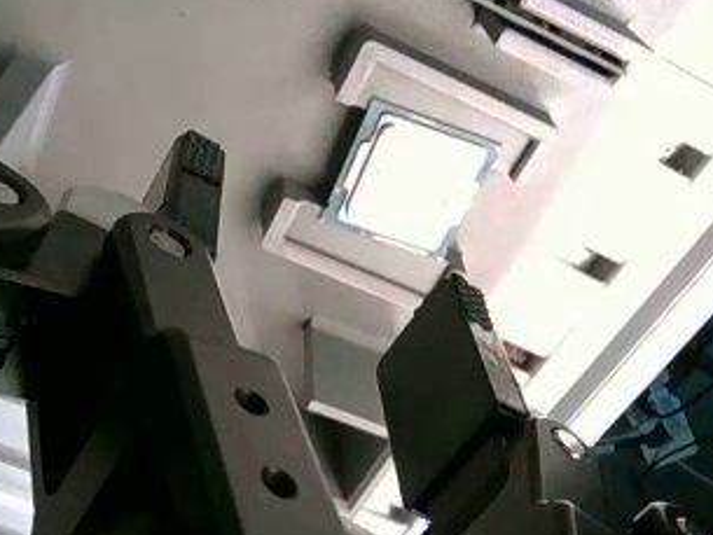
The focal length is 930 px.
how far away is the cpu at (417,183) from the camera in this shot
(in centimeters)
It's roughly 25.7 cm from the lens.

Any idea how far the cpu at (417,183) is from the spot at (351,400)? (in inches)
They're about 2.5 in apart.

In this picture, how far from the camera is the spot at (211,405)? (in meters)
Roughly 0.085 m from the viewpoint.

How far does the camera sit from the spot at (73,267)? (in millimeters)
It's about 112 mm away.

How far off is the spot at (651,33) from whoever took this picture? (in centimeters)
Somewhere near 25.6 cm.

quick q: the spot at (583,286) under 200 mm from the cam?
Nope.

